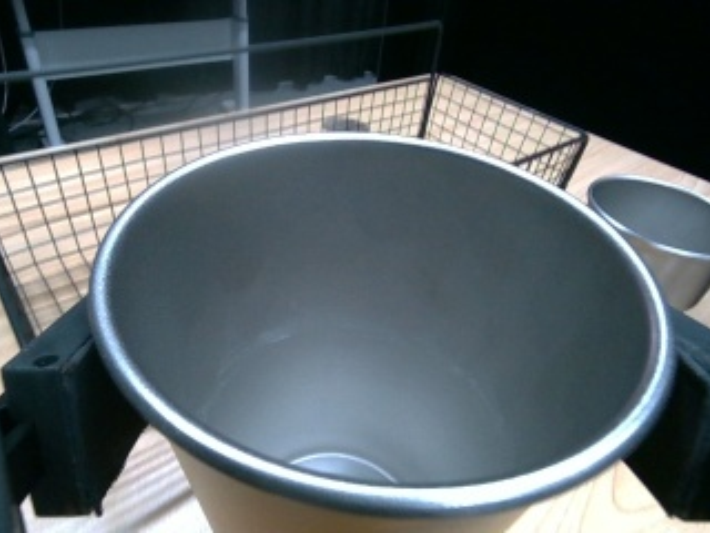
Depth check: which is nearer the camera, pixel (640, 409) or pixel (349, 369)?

pixel (640, 409)

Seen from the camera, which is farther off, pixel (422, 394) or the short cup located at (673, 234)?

the short cup located at (673, 234)

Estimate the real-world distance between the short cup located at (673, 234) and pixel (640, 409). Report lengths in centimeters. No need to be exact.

29 cm

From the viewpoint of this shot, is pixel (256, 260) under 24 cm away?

yes

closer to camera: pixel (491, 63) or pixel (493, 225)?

pixel (493, 225)

